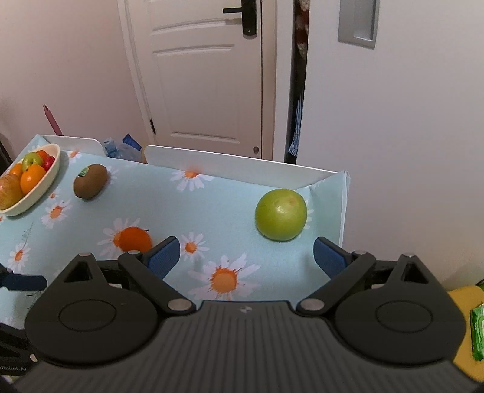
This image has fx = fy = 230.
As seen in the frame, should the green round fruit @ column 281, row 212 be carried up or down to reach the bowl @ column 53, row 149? up
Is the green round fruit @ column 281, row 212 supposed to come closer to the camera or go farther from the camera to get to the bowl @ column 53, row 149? farther
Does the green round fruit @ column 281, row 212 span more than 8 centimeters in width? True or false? False.
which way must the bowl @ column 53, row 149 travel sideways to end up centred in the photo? right
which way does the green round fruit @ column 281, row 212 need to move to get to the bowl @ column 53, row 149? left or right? left
